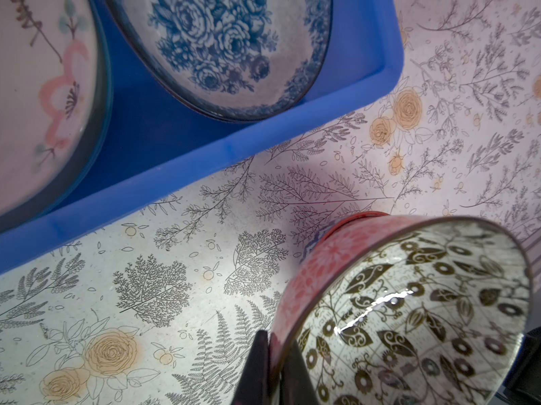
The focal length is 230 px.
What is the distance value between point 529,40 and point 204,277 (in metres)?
0.47

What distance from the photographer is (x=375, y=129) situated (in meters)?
0.24

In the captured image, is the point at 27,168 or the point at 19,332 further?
the point at 19,332

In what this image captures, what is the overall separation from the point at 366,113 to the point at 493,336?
0.20m

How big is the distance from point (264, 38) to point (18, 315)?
0.26 metres

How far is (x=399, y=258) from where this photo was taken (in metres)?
0.12

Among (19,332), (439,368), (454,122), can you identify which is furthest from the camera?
(454,122)

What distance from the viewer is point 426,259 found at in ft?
0.37

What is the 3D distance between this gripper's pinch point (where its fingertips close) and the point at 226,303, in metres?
0.14

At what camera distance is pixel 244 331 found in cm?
22.3

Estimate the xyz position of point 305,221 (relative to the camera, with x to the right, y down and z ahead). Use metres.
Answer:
(0.036, 0.019, 0.228)

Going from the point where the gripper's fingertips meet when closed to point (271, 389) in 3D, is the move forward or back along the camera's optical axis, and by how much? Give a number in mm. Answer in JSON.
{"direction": "back", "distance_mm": 25}

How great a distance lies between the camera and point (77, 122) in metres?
0.13

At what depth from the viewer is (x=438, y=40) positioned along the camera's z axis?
249 mm

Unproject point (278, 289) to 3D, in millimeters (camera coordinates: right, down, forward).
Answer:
(9, 83, 228)

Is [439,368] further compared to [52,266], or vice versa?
[52,266]

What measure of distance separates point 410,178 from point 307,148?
134mm

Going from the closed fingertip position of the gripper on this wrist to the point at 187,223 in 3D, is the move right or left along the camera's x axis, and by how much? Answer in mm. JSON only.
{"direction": "left", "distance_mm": 73}

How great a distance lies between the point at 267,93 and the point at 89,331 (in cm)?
22.4

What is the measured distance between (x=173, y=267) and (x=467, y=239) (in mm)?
201

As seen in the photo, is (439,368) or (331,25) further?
(331,25)

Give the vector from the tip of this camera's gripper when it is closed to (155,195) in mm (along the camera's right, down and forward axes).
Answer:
(-51, -57, 7)

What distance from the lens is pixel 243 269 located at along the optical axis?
216mm

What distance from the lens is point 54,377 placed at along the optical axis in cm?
18.3

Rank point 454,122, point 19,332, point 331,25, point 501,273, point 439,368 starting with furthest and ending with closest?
point 454,122, point 19,332, point 331,25, point 439,368, point 501,273

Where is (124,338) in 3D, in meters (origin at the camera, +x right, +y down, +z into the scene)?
(-0.125, 0.109, 0.194)

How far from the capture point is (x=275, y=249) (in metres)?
0.22
